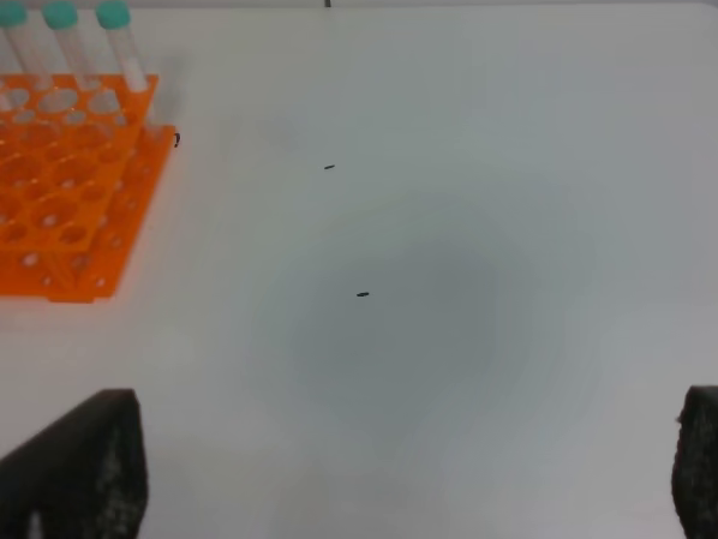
* **gripper advance to level with the teal cap at (113,13):** 41.4 cm.
* **gripper lateral delta to the teal cap at (113,13):** Left 16.9 cm.
* **up/down move to align with the teal cap at (113,13) (tool frame):** Up 3.1 cm.
